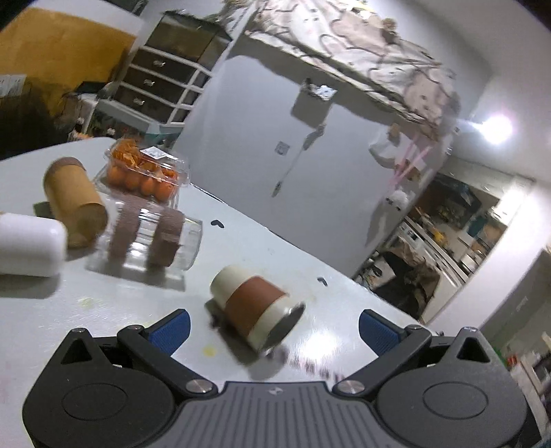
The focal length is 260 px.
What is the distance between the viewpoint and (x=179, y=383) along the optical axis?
62 mm

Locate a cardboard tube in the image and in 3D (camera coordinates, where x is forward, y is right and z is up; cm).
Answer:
(74, 202), at (22.1, -22.5, 5.5)

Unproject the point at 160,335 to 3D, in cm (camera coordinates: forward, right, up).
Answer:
(10.1, -5.0, -3.7)

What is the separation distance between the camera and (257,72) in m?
0.937

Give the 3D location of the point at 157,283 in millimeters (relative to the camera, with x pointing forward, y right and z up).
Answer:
(299, -147, -41)

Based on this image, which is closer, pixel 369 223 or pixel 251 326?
pixel 251 326

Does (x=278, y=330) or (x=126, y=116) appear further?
(x=126, y=116)

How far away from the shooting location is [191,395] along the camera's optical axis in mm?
58

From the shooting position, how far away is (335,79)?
0.906 m

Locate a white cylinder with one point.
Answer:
[31,245]

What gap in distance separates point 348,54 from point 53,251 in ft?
3.879

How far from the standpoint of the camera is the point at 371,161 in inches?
41.66

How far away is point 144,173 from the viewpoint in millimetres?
402

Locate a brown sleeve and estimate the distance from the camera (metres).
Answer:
(257,308), 0.274 metres

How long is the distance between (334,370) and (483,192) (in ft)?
8.772

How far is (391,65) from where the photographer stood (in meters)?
0.822

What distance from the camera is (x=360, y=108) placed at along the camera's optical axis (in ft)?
3.153

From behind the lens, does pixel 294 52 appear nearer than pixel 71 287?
No

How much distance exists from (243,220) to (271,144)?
65.1 centimetres

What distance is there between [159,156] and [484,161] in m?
2.845
